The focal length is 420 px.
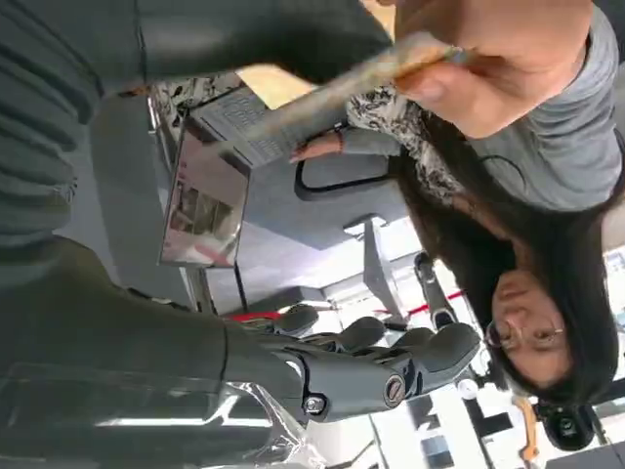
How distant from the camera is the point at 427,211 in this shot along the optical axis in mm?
841

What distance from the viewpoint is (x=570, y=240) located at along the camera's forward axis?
0.600 metres

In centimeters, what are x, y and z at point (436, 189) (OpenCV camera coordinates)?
(22.6, -8.3, 75.4)

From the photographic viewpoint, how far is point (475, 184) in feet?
2.168

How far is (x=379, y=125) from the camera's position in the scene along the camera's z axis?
2.659 ft

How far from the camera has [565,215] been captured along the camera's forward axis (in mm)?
594

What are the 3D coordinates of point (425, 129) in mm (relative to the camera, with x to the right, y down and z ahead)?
(191, -176, 697)

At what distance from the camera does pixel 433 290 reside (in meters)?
1.761

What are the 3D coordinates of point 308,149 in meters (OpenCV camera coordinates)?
(-0.007, -0.193, 0.961)

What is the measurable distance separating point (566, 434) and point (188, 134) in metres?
1.760

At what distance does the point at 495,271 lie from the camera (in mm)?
743

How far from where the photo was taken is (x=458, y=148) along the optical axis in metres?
0.661

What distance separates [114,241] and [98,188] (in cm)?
13.4

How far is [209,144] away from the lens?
0.752m
